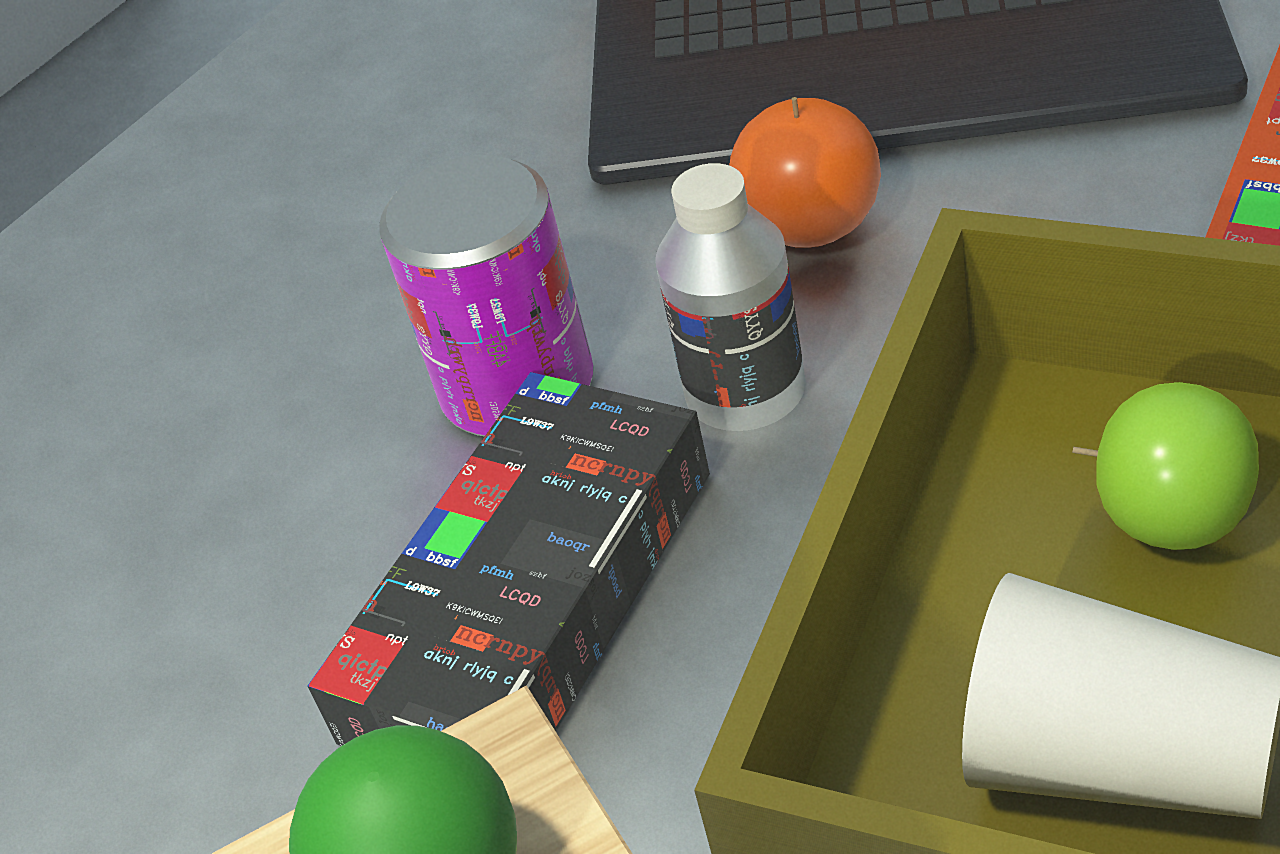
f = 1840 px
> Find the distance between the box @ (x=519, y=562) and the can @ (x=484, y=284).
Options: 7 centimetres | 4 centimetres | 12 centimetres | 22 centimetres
12 centimetres
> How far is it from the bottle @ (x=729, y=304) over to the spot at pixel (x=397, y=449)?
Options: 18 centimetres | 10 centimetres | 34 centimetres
18 centimetres
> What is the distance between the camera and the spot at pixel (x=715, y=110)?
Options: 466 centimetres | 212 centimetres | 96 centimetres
96 centimetres
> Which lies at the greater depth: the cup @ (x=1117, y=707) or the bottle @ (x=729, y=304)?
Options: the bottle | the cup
the bottle
